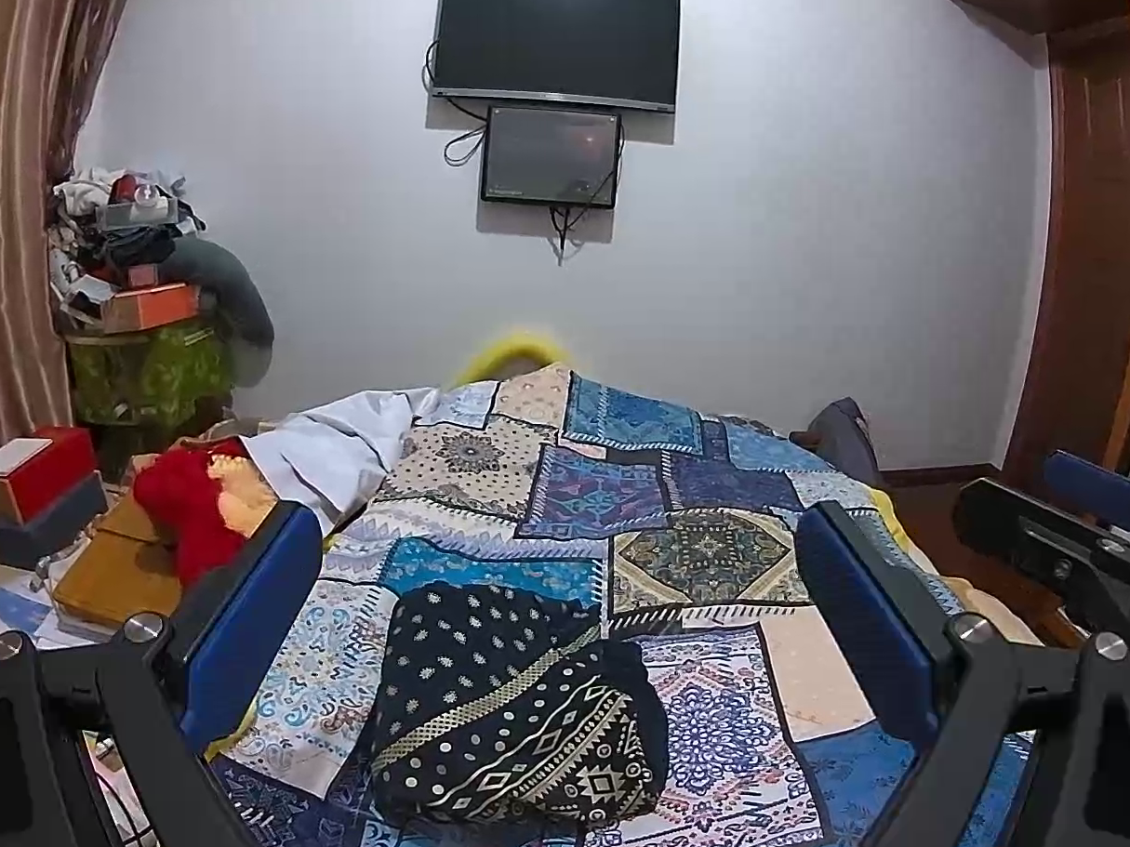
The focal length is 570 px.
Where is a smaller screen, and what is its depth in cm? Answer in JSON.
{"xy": [553, 155], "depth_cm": 165.4}
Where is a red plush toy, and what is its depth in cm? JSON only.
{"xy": [195, 509], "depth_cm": 59.1}
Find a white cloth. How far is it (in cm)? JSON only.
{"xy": [344, 443], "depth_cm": 88.4}
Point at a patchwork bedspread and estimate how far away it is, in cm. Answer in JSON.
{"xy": [651, 490], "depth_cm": 84.1}
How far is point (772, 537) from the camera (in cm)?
67.5
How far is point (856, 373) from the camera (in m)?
1.939
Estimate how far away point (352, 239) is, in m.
1.747
